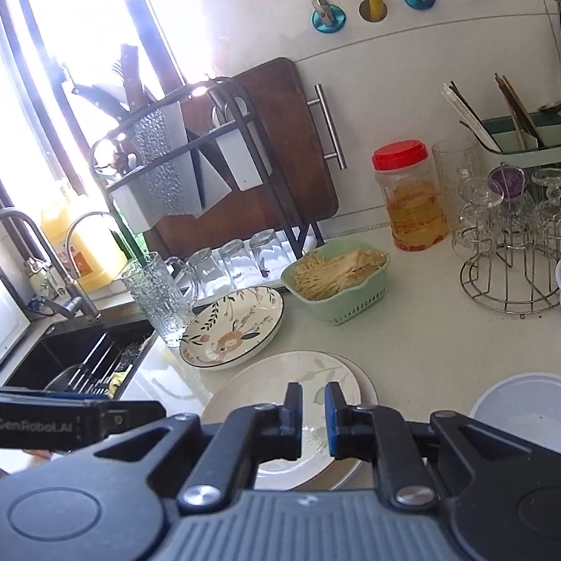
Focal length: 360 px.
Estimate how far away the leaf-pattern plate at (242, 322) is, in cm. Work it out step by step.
Real size ≈ 18.0 cm
Opposite edges: (183, 359), (283, 301)
Size in the image = √((283 − 183)² + (359 − 301)²) = 116 px
Depth = focal length × real size ÷ size in the image = 360 × 18.0 ÷ 116 = 55.9 cm
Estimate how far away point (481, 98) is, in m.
0.49
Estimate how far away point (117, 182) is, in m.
0.52
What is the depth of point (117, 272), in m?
0.94
